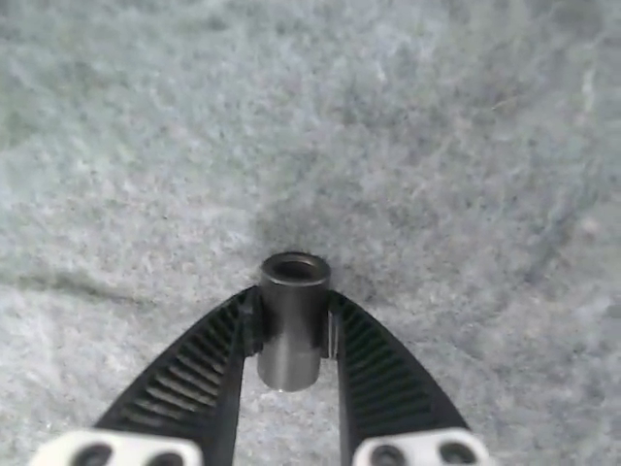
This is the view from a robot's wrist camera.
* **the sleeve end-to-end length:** 3.8 cm
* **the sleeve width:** 1.7 cm
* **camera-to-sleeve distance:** 10.8 cm
